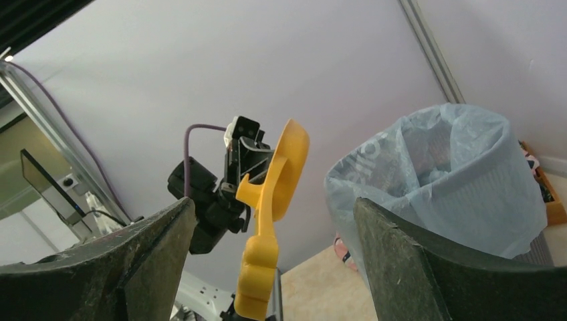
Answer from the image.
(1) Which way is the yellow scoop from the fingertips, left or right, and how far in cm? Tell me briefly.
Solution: 0.7 cm right, approximately.
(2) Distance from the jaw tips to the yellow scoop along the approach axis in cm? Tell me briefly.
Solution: Still 7.6 cm.
